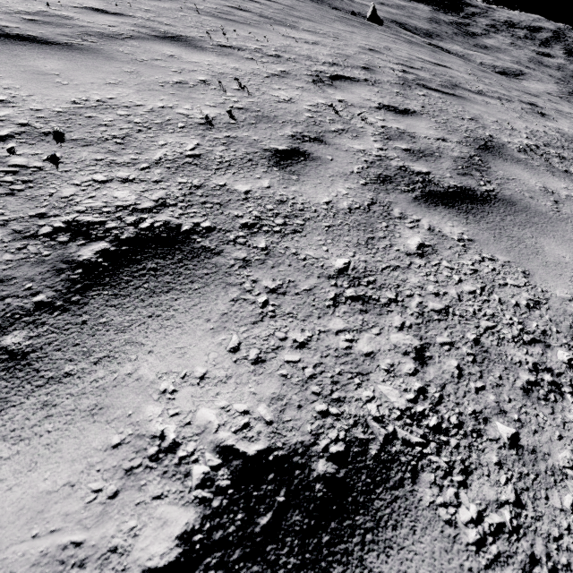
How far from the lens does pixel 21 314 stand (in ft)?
3.00

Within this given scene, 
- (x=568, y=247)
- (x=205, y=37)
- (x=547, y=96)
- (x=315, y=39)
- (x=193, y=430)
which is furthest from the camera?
(x=547, y=96)

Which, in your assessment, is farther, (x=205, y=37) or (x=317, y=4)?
(x=317, y=4)

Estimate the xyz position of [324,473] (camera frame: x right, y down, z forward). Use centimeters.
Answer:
(11, 52, 80)

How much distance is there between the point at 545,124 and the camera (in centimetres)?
539

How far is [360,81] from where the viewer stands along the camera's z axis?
13.3ft

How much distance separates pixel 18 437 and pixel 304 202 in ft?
5.01

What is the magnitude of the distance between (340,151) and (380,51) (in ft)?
22.0

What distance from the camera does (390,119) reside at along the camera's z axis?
3.19m

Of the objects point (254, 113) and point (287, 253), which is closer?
point (287, 253)

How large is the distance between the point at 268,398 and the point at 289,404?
0.23ft

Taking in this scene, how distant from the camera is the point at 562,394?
45.6 inches

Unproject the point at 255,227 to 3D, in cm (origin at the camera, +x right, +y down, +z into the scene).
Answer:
(-16, -30, 145)

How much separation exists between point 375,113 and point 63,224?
129 inches

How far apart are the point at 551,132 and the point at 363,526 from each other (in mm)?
6642

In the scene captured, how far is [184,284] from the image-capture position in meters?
1.13

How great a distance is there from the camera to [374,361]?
1076mm

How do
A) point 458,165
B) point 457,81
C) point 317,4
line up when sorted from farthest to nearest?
point 317,4 → point 457,81 → point 458,165

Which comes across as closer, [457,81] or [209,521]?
[209,521]

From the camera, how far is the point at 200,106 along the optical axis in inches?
88.6

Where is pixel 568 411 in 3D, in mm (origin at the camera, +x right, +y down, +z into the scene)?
(1088, 483, 1107)

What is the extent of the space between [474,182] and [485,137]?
1.68 metres

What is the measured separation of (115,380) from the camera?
844 mm
